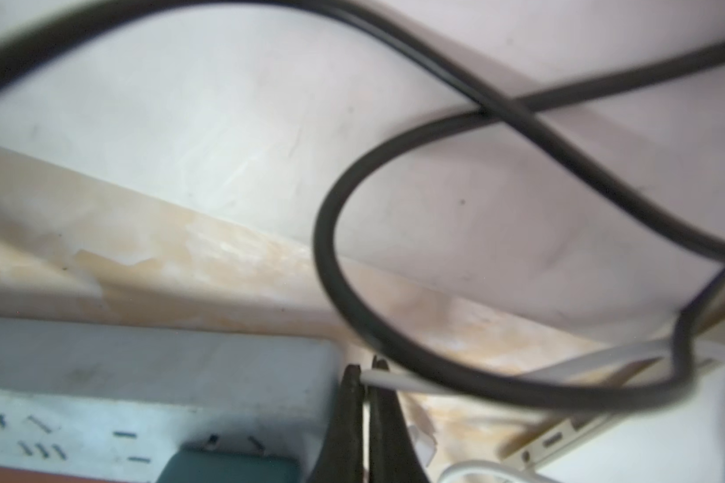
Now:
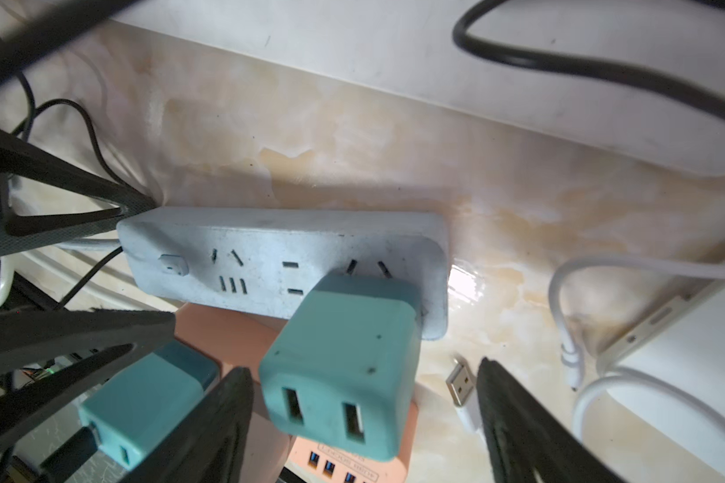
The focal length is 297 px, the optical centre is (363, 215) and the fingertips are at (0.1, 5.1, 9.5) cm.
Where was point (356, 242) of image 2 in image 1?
[215, 419]
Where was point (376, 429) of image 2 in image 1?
out of view
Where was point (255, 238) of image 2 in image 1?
[63, 406]
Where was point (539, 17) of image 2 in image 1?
[447, 172]
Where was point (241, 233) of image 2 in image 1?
[37, 400]
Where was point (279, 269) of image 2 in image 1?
[110, 439]
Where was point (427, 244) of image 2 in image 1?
[309, 425]
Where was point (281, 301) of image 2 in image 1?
[121, 468]
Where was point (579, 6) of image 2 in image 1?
[491, 165]
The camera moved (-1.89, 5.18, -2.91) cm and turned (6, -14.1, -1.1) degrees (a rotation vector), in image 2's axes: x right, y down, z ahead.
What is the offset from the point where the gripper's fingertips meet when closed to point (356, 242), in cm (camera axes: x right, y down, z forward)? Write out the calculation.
Same point in image 1: (215, 419)
Lens distortion: small
With the camera's turn undone = (215, 419) rotated by (-6, 14.1, 1.1) degrees = (286, 445)
Shift in y = 445 − 242 = 203 px
Pixels from centre = 445 − 215 = 230 px
Depth = (focal length × move down − pixels from centre × move ahead) / shift = (297 × 5.18 − 230 × (-2.91)) / 203 = (1538.46 − (-669.3)) / 203 = 2207.76 / 203 = 10.9 cm
Right of the camera = (x − centre x) × depth / focal length = (356 − 363) × 10.9 / 297 = -0.3 cm
Down from the camera = (y − centre y) × depth / focal length = (242 − 215) × 10.9 / 297 = 1.0 cm
From the fingertips = (right, down, depth) − fingertips = (-0.3, 1.0, 10.9) − (0.1, 5.1, 9.5) = (-0.4, -4.1, 1.4) cm
Would the fingertips close on that exact spot? no
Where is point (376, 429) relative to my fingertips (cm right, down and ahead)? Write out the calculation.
Same point in image 1: out of view, so can't triangulate
Estimated depth ≈ 7.7 cm
Right of the camera ≈ 0.3 cm
Down from the camera ≈ 5.2 cm
From the fingertips = (right, down, depth) − fingertips = (0.3, 5.2, 7.7) − (0.1, 5.1, 9.5) = (0.2, 0.1, -1.8) cm
Would the fingertips close on that exact spot? yes
